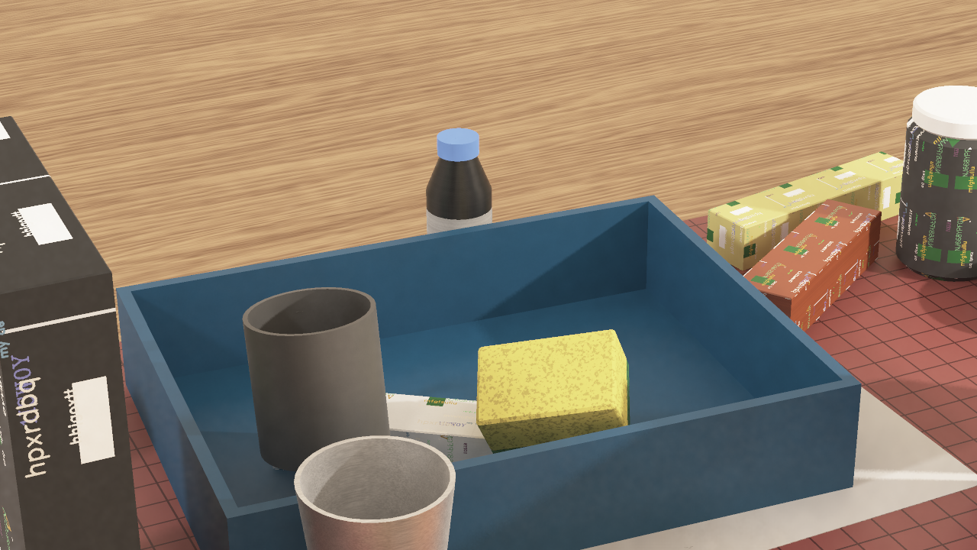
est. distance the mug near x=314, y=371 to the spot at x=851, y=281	0.51 metres.
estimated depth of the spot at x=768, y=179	3.68 metres.
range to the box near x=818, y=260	1.48 metres.
